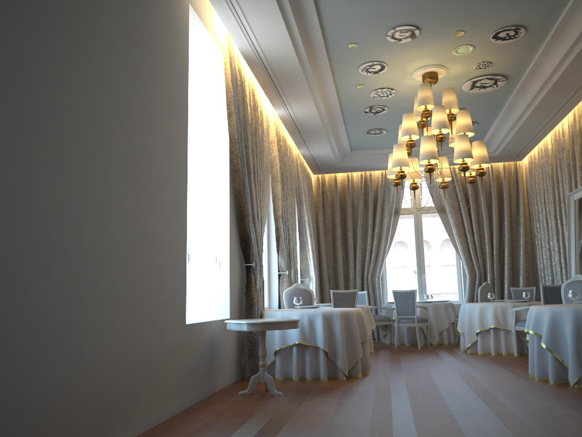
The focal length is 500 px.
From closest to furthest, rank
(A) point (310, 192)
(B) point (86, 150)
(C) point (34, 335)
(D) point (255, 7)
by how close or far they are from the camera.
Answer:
(C) point (34, 335), (B) point (86, 150), (D) point (255, 7), (A) point (310, 192)

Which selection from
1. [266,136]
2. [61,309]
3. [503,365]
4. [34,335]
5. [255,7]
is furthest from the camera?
[266,136]

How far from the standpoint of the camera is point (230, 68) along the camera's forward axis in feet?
21.2

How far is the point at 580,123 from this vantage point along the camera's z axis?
871cm

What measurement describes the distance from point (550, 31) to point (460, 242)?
19.7ft

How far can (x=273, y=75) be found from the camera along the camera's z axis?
7012mm

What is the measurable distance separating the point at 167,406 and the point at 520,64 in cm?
667

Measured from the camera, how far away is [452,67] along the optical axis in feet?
24.6

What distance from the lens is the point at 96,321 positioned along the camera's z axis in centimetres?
330

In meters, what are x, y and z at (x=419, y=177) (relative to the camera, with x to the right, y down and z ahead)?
(1.99, -0.63, 7.84)

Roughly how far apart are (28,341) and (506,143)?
10021mm

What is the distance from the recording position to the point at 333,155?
11.1 meters

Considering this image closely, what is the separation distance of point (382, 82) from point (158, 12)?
435 cm

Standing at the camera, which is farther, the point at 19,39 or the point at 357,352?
the point at 357,352

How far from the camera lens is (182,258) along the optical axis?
4743 millimetres

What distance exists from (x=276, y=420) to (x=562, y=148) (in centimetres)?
793

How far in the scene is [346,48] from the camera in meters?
6.84

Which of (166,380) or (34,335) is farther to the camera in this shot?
(166,380)

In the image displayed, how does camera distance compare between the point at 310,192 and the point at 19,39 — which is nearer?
the point at 19,39

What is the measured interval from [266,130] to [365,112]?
2.08 metres

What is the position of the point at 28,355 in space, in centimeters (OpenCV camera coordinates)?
(-138, 72, 266)

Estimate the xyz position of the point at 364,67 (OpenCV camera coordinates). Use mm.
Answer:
(1082, -2210, 7411)

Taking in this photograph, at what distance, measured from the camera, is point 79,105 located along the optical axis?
10.6 feet
